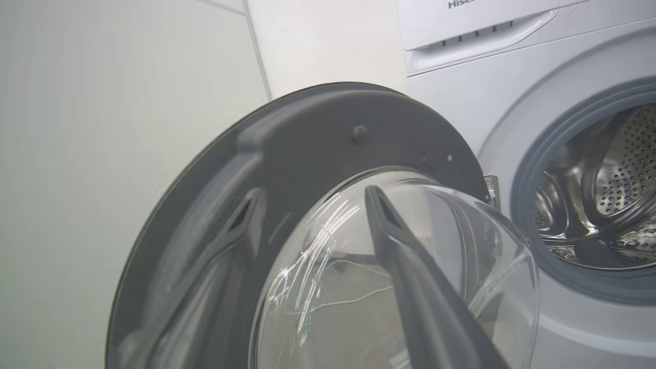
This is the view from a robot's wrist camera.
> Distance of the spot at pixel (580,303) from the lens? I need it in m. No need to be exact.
0.39 meters
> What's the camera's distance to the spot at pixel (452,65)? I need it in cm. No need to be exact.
37 centimeters
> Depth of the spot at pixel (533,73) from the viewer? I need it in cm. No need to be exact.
33 centimeters
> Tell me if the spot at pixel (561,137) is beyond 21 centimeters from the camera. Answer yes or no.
yes
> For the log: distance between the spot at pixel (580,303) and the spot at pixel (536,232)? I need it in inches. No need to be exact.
6 inches
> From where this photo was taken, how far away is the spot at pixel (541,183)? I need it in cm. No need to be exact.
38 centimeters
